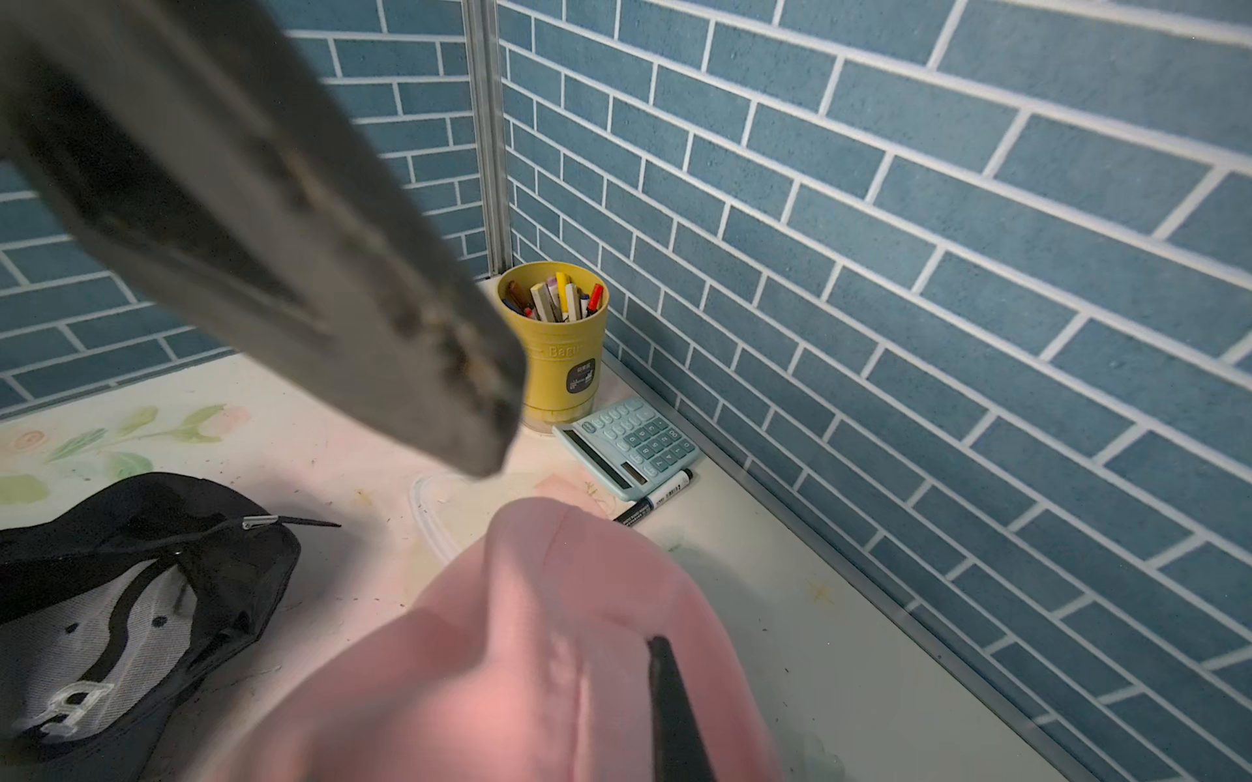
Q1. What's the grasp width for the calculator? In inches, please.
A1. Looks like 4.6 inches.

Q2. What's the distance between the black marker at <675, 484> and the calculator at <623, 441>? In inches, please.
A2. Approximately 3.0 inches.

